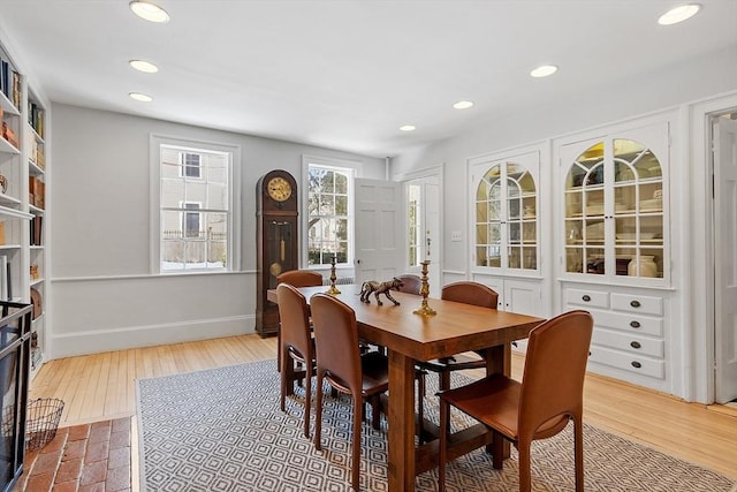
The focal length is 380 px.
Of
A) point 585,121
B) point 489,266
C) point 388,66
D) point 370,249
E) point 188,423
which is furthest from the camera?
point 370,249

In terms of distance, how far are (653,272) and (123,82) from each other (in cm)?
466

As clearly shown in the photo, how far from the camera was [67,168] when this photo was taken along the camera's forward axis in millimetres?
3857

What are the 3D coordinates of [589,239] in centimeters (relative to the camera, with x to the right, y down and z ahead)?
(202, -6, 350)

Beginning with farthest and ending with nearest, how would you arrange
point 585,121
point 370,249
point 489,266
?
point 370,249, point 489,266, point 585,121

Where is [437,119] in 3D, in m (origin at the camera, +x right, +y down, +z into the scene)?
(0.75, -1.39, 4.20)

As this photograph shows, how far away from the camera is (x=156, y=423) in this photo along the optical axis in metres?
2.48

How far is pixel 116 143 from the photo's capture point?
408 centimetres

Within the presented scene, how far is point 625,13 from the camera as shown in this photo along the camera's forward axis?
2242mm

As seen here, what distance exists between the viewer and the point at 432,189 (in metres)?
6.64

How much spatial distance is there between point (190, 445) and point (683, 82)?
13.9 ft

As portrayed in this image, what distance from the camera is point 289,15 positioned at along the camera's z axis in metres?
2.27

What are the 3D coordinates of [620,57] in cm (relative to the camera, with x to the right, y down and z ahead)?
(183, -137, 279)

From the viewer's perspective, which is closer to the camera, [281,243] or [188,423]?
[188,423]

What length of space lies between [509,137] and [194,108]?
332 centimetres

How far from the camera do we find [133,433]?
2359 millimetres

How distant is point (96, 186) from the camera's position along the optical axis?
399cm

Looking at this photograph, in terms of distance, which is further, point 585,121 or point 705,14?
point 585,121

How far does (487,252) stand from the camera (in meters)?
4.43

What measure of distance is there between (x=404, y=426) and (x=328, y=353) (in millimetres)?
534

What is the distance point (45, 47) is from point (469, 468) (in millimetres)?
3856

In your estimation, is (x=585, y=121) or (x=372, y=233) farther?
(x=372, y=233)

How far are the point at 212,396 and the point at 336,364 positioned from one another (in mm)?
1517
